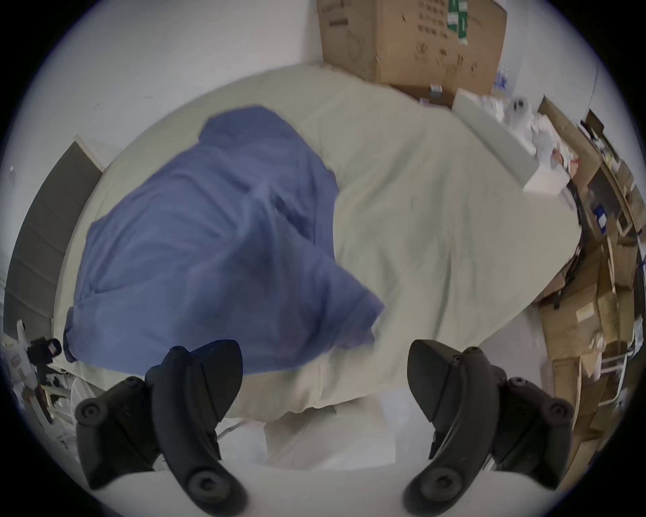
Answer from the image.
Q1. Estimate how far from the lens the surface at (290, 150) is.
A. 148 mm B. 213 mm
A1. B. 213 mm

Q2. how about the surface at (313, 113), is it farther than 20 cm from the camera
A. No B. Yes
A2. B. Yes

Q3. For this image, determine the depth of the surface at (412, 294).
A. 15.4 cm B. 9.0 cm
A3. A. 15.4 cm

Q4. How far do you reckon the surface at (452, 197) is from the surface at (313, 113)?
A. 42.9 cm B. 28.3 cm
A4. B. 28.3 cm

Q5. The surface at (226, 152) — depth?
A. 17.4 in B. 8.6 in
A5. B. 8.6 in

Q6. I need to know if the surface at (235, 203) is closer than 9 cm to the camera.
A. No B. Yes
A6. A. No

